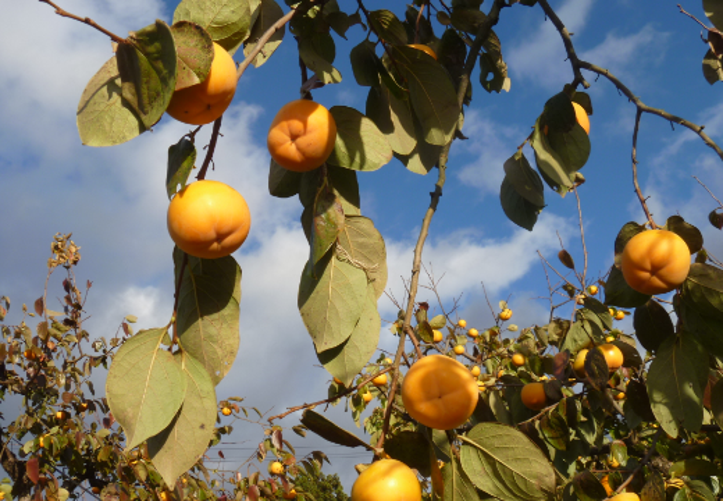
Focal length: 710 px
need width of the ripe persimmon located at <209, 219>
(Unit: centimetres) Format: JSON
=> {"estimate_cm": 7.1}
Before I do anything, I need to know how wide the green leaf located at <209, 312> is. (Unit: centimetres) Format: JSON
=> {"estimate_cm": 5.8}
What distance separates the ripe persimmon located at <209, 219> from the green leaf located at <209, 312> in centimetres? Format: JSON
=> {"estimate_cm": 10.8}
